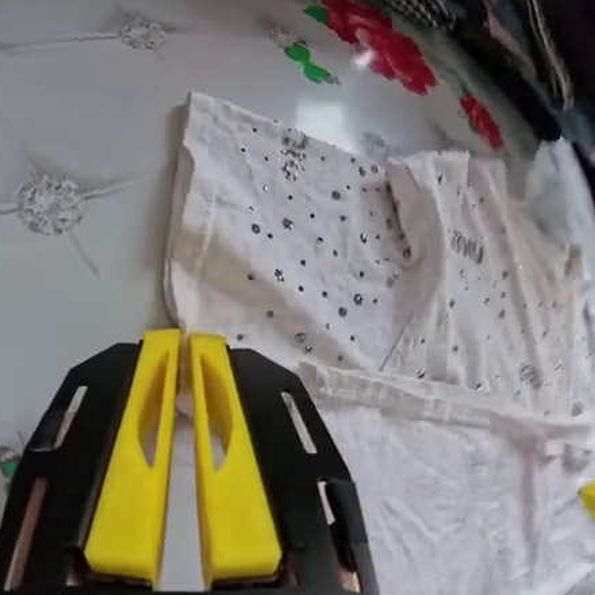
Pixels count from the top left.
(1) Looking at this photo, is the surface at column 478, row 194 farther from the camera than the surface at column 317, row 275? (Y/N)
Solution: Y
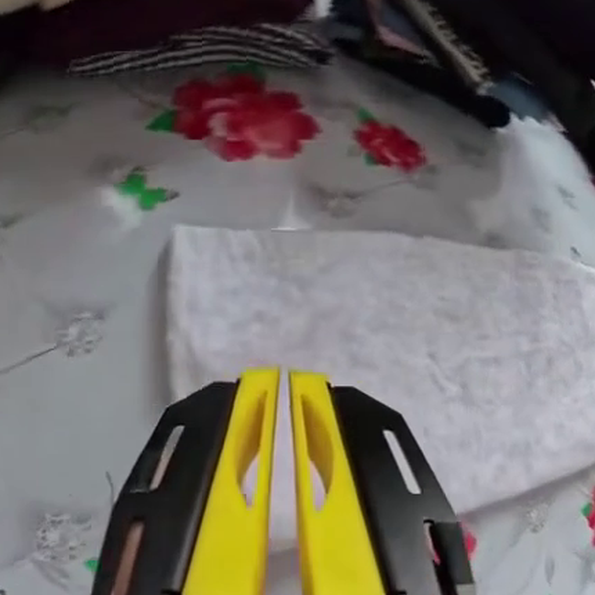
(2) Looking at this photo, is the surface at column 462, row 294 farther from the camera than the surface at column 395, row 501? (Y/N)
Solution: Y
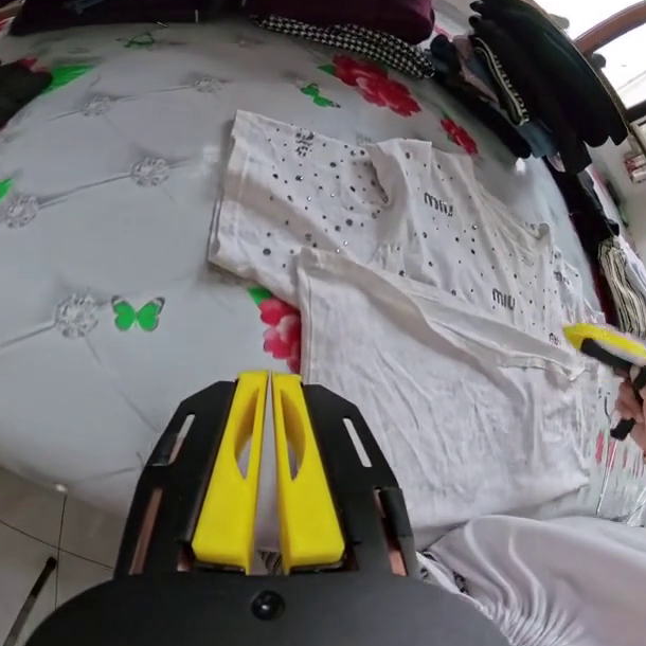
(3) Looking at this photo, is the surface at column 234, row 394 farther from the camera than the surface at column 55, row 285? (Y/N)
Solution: N
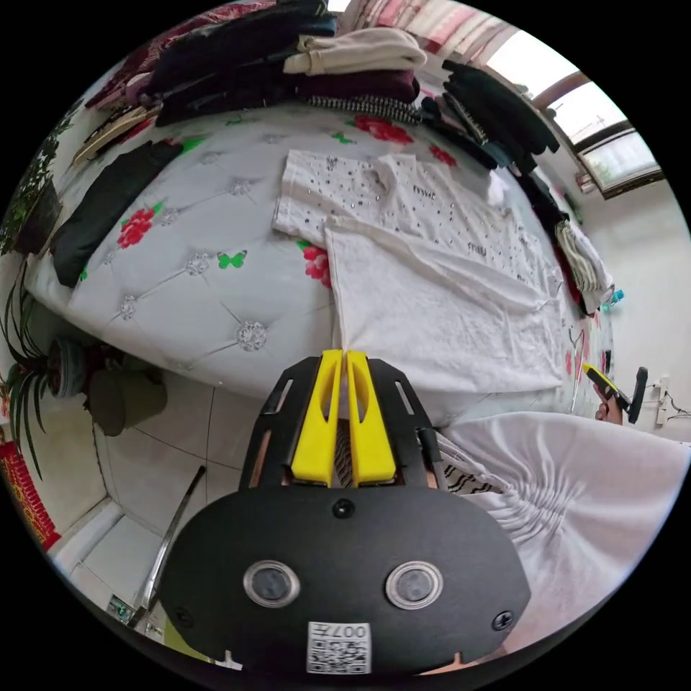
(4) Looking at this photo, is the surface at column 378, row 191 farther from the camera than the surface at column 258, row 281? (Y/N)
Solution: Y
